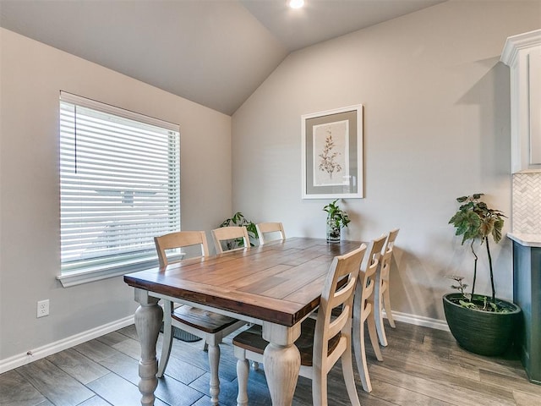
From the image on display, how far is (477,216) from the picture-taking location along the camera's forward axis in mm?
2105

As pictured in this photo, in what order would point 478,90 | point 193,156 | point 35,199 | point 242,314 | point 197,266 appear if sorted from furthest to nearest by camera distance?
point 193,156 > point 478,90 > point 35,199 > point 197,266 > point 242,314

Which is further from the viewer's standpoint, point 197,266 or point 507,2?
point 507,2

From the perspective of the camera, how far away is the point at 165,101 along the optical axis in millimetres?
2938

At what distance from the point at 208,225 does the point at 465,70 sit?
10.2ft

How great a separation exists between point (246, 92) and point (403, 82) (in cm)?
189

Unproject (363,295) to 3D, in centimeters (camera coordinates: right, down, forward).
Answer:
(55, 55, 159)

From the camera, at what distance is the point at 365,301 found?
182 centimetres

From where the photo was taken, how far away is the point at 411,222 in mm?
2645

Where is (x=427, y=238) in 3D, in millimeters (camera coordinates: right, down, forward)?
(1487, 341, 2568)

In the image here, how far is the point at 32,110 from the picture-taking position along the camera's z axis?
6.52 feet

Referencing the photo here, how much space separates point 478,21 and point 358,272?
2541 millimetres

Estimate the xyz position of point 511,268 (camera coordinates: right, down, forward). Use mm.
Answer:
(2006, 544, 2250)

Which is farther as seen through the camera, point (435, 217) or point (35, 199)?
point (435, 217)

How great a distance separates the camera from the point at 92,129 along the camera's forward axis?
93.0 inches

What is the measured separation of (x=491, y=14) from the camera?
232 centimetres

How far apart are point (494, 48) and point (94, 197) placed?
12.1ft

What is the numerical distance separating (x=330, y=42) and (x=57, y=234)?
10.8 ft

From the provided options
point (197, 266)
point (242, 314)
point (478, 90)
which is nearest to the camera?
point (242, 314)

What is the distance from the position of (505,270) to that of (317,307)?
2103 mm

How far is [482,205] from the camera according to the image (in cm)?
221

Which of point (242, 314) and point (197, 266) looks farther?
point (197, 266)

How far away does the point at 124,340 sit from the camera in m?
2.29
